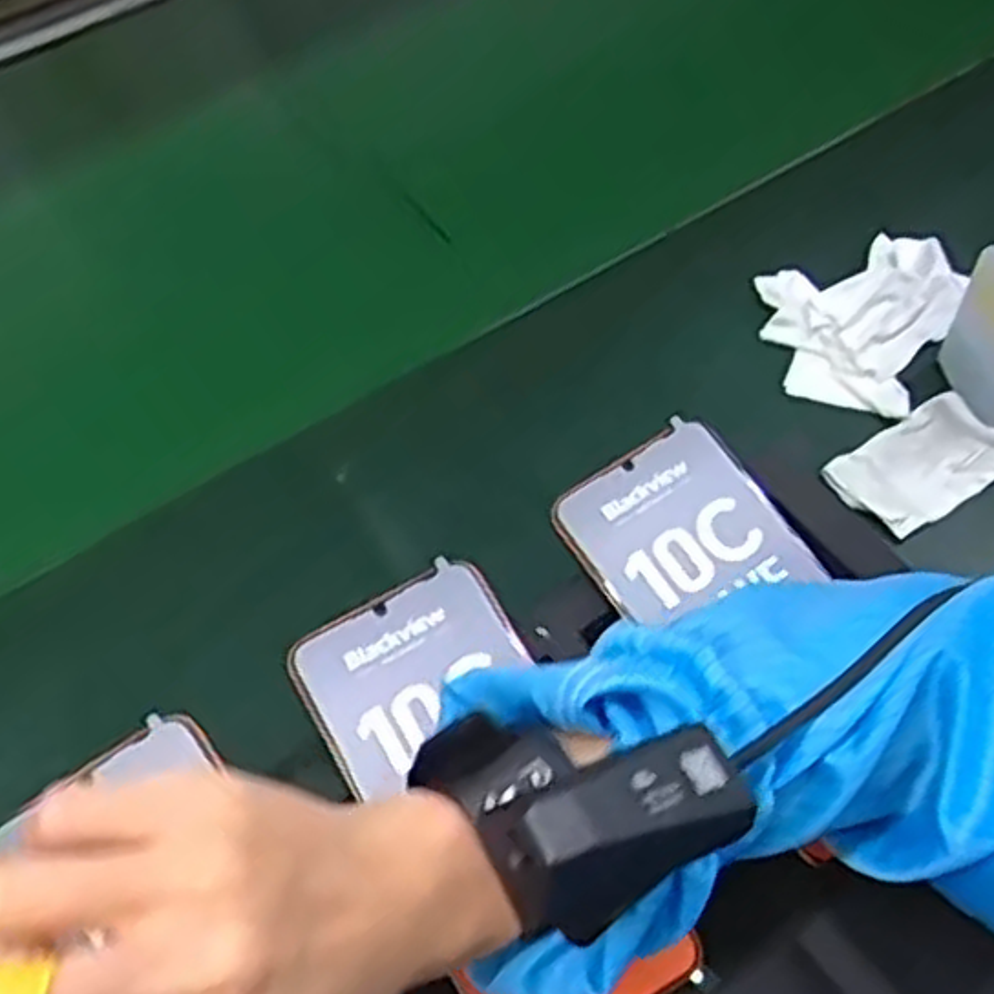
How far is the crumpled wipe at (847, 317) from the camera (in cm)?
60.2
